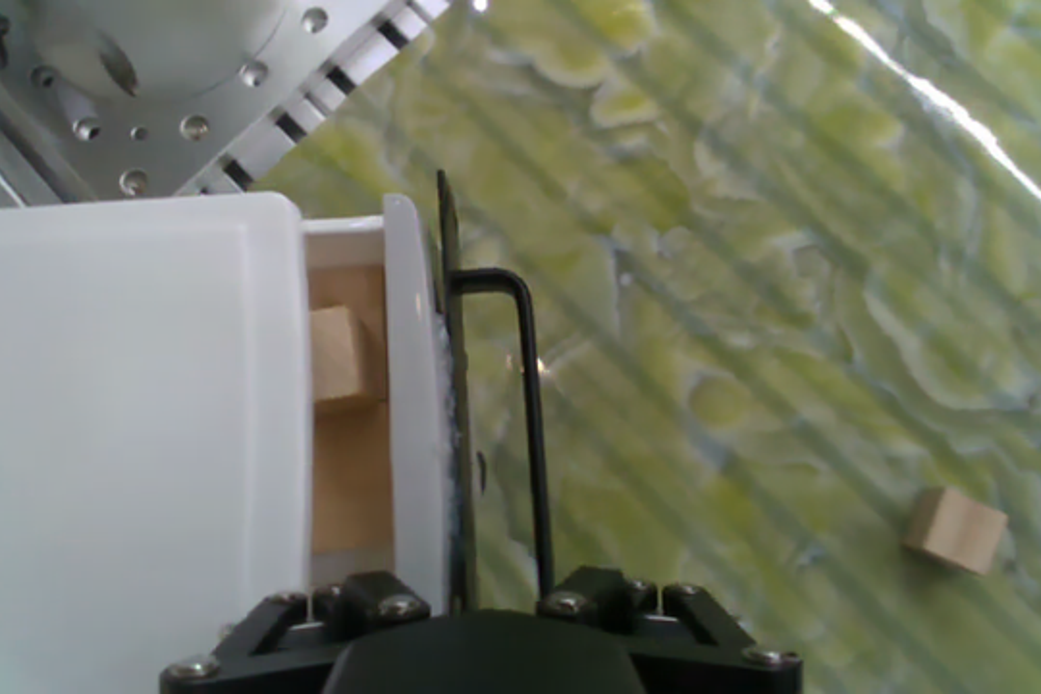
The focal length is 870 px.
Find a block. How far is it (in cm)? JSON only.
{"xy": [959, 527], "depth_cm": 39.8}
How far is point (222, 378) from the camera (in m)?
0.262
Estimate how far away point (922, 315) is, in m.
0.447
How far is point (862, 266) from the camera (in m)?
0.454
